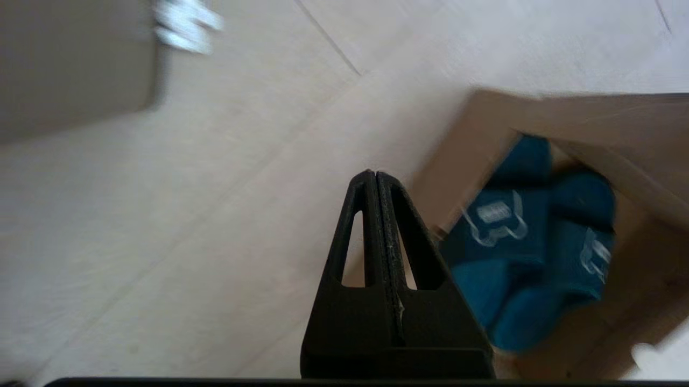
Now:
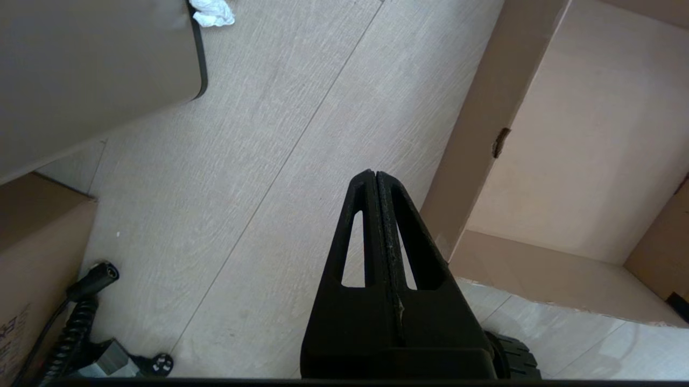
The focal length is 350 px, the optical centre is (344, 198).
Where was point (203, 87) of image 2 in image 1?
[150, 99]
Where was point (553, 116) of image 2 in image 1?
hidden
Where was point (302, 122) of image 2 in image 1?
[251, 164]
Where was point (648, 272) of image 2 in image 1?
[535, 368]
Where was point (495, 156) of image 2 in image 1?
hidden
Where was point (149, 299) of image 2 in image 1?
[17, 315]
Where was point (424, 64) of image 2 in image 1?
[382, 140]
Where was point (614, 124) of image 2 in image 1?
hidden
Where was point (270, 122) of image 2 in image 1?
[217, 155]
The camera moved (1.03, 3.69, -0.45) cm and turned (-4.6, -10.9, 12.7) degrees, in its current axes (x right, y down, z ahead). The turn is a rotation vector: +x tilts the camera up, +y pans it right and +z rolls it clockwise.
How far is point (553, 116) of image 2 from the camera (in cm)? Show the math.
Same point in image 1: hidden, so can't triangulate
Estimated depth ≈ 43.4 cm
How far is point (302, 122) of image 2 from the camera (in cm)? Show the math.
Same point in image 1: (251, 164)
Lens distortion: small
With the camera's turn undone = (251, 164) rotated by (4.6, 10.9, -12.7) degrees = (311, 151)
Parallax in y = 151 - 122 = 29 px
Pixels from centre = 151 - 198 = -47 px
Depth = (focal length · move down - pixels from centre · move ahead) / parallax = (350 · 3.69 - (-47) · (-0.45)) / 29 = (1291.5 - 21.15) / 29 = 1270.35 / 29 = 43.8 cm
